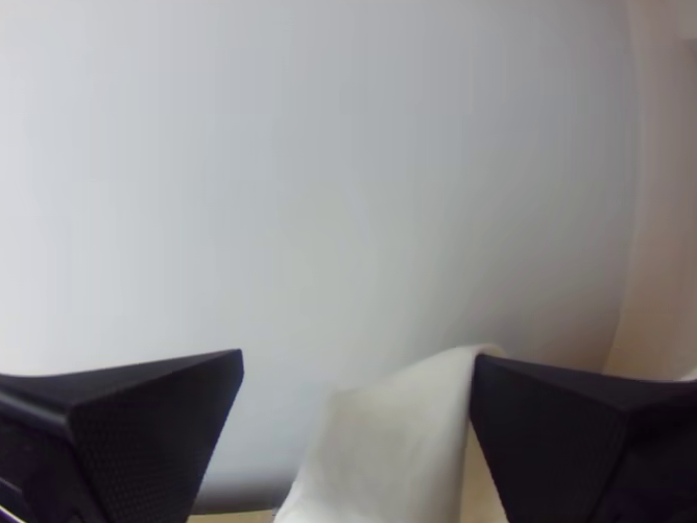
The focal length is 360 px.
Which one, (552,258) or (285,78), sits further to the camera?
(552,258)

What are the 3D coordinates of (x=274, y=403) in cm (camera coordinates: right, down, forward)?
(-10.5, 20.2, 47.9)

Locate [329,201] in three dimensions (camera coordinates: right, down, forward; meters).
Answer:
(-0.025, -0.076, 0.454)

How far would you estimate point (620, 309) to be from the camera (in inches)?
31.58

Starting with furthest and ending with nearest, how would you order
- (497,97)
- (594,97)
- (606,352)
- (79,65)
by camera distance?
1. (606,352)
2. (594,97)
3. (497,97)
4. (79,65)

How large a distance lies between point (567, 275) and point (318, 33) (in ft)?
2.118

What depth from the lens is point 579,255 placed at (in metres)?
0.663

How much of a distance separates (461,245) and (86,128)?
555 mm

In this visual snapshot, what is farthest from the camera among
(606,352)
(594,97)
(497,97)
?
(606,352)

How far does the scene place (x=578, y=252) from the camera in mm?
660

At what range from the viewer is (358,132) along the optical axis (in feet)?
1.475

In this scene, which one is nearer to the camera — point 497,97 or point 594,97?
point 497,97

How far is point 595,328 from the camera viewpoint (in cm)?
75.4

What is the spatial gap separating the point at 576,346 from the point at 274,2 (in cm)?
91.7

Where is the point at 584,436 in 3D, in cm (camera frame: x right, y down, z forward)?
(4.1, 3.0, 4.7)

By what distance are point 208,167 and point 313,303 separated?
0.220 metres

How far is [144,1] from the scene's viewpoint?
319mm

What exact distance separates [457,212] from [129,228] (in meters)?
0.455

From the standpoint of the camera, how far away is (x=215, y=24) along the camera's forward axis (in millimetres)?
360

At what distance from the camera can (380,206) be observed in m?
0.479

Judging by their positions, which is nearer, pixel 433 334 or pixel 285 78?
pixel 285 78

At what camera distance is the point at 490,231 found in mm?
555

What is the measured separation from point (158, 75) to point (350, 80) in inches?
9.73
